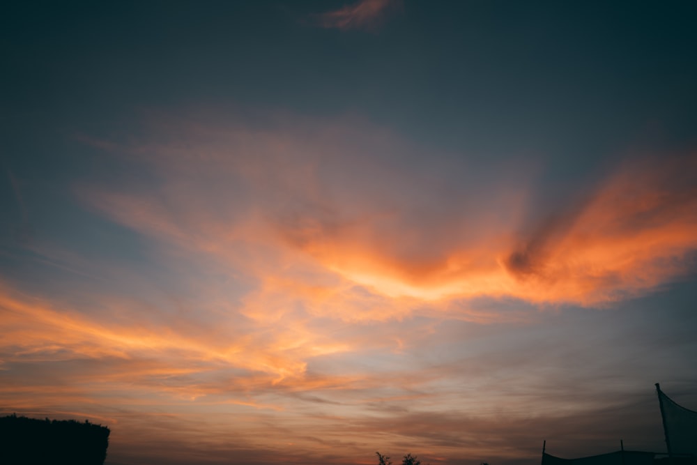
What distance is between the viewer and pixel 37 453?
24.0 m

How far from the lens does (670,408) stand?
23.3 meters

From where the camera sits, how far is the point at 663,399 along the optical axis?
2341 cm

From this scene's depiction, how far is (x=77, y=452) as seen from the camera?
25.8 metres

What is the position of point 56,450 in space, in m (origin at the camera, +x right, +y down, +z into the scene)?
(-18.46, 13.78, 24.88)

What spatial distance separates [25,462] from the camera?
76.9 feet

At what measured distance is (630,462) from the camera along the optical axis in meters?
28.0

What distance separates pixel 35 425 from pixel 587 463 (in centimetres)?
4068

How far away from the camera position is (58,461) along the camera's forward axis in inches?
984

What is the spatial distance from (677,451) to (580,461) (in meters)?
12.6

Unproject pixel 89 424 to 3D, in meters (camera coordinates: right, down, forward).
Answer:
(-17.60, 13.03, 26.78)

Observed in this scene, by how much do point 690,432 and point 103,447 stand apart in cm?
3703

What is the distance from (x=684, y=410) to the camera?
23.0 metres

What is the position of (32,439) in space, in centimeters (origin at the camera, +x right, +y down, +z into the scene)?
(-1914, 1254, 2386)

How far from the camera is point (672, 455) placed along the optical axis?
2284 cm
